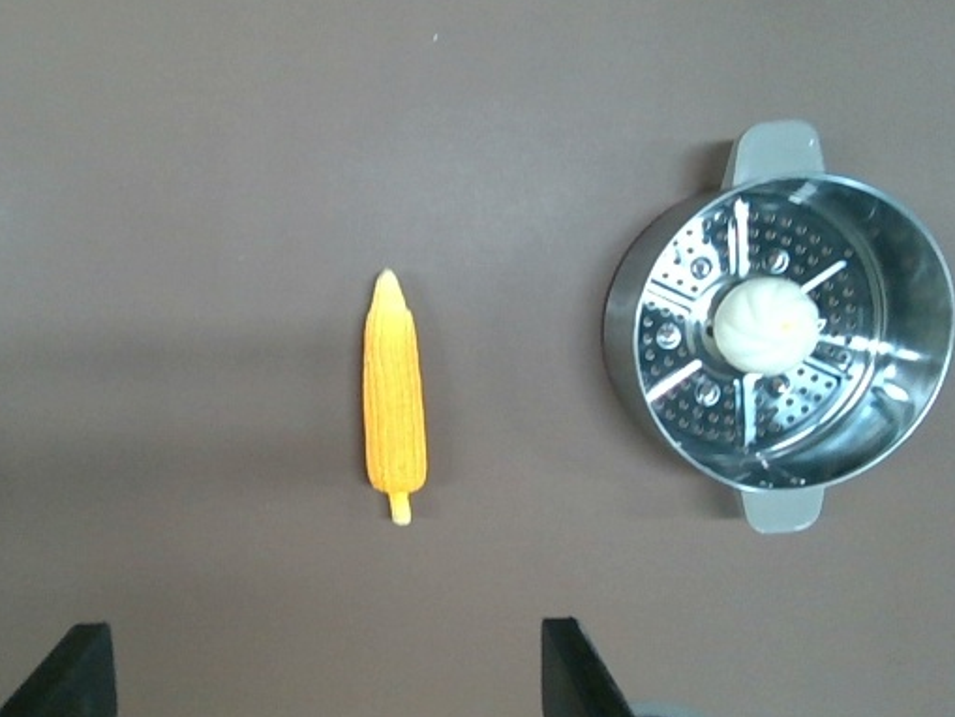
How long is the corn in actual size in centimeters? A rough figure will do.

21 centimeters

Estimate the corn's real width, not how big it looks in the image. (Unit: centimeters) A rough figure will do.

5 centimeters

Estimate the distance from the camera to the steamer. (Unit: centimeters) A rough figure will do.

58 centimeters

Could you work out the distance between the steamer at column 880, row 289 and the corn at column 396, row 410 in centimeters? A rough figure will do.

40 centimeters

